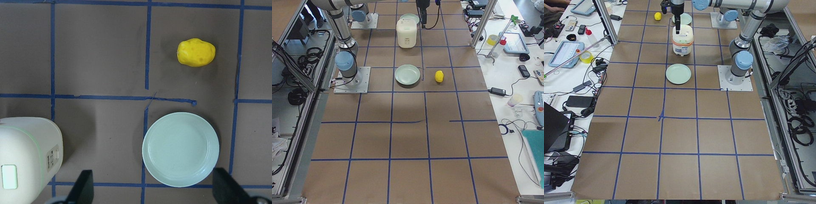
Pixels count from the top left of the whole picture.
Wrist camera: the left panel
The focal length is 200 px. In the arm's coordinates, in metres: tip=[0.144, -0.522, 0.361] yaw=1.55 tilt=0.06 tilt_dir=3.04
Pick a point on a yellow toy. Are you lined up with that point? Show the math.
Yellow toy: at (196, 52)
Where the gripper would land: (141, 119)
Error right in the picture ~ 0.126 m
Error up in the picture ~ 0.161 m
Picture right, in the arm's axes = (cos(yaw), sin(yaw)) = (cos(1.55), sin(1.55)) = (0.021, 1.000)
Picture up, in the arm's axes = (-sin(yaw), cos(yaw)) = (-1.000, 0.021)
Move = error right * picture right + error up * picture up = 0.126 * (0.021, 1.000) + 0.161 * (-1.000, 0.021) = (-0.158, 0.129) m
Target = tip + move = (0.144, -0.522) + (-0.158, 0.129) = (-0.014, -0.393) m
Distance to move = sqrt((-0.158)**2 + 0.129**2) = 0.204 m
Lined up (within 0.02 m)? 0.204 >= 0.02, so no
